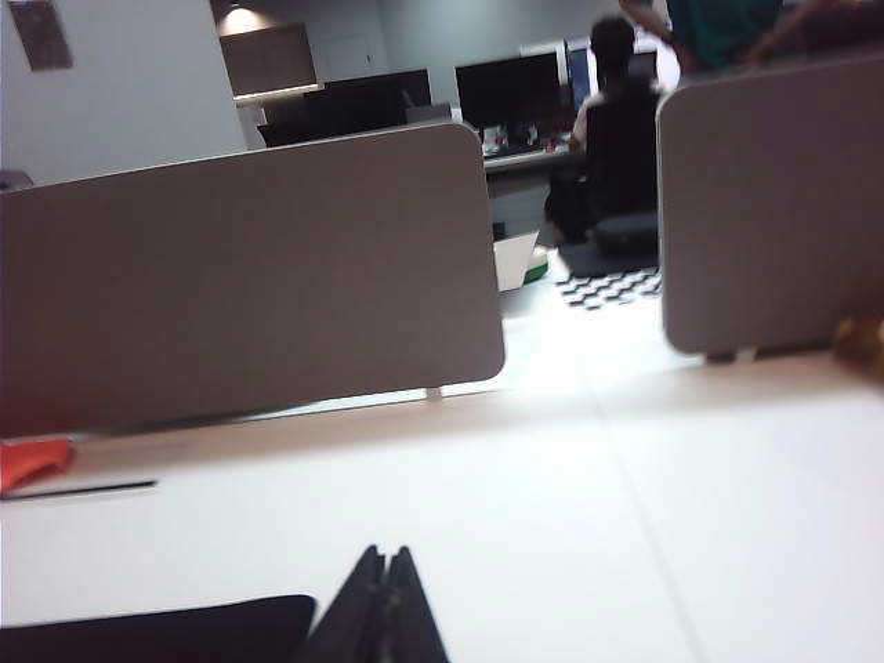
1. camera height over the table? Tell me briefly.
It's 372 mm up.
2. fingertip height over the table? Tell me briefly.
I'd estimate 305 mm.
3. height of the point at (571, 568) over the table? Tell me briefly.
Its height is 0 mm.
